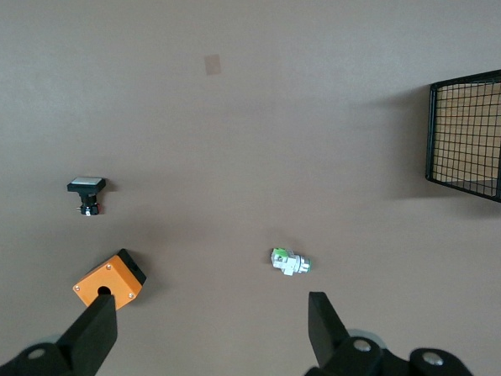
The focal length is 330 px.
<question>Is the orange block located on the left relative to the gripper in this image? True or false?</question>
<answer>true</answer>
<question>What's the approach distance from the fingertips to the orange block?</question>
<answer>approximately 33.2 cm</answer>
